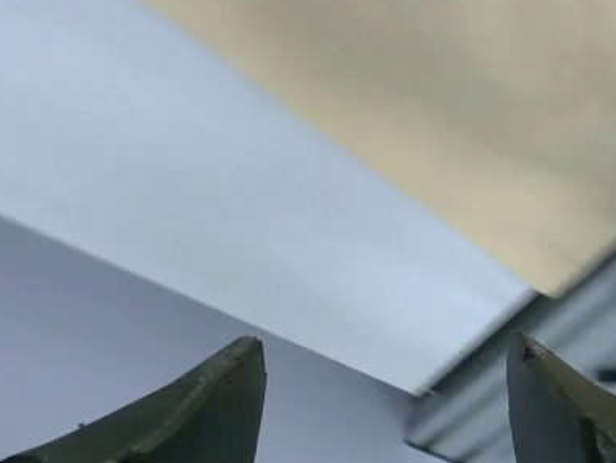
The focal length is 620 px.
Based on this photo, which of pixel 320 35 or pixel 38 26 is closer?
pixel 320 35

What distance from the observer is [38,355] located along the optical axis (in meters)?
0.395

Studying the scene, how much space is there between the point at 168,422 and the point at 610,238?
0.234 metres

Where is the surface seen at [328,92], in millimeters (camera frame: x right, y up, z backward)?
(9, 56, -258)

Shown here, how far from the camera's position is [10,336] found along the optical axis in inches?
15.60

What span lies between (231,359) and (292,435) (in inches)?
12.35

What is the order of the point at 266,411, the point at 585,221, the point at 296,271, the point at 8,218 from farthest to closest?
the point at 266,411, the point at 8,218, the point at 296,271, the point at 585,221

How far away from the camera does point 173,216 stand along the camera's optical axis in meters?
0.338

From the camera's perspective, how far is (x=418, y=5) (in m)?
0.223

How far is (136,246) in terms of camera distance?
14.37 inches

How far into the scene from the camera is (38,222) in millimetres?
376

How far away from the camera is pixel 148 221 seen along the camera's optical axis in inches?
13.65

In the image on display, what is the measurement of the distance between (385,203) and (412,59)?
0.075m

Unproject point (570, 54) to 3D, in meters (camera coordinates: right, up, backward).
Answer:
(0.095, 0.064, -0.217)

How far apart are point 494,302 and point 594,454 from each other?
0.799 ft

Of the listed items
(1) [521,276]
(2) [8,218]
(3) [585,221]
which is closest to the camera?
(3) [585,221]

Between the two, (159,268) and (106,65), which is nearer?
(106,65)

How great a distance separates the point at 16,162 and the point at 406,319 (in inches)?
8.80

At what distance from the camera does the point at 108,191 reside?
33.9 centimetres

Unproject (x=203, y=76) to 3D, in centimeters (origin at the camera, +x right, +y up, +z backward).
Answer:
(-4.3, 6.5, -27.1)

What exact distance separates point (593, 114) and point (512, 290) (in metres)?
0.107

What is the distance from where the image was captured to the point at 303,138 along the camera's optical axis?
278 millimetres

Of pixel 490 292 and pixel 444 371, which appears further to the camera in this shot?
pixel 444 371
